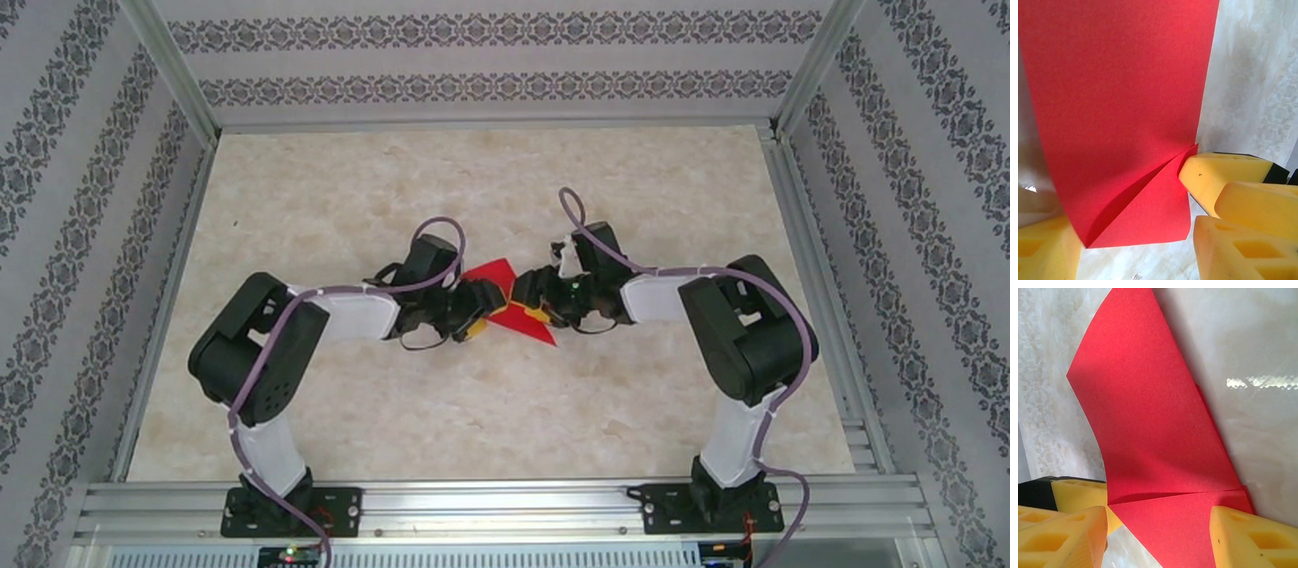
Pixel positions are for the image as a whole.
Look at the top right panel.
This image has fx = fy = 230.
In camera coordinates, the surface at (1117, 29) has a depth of 7.6 centimeters.
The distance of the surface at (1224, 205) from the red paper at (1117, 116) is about 5.3 centimeters.
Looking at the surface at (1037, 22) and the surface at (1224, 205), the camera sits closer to the surface at (1037, 22).
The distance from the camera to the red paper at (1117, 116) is 9.0 centimeters.
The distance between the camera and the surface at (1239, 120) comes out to 20.4 centimeters.
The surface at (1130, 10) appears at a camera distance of 7.8 centimeters.
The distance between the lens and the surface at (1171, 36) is 9.8 centimeters.
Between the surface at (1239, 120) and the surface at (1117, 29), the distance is 15.4 centimeters.
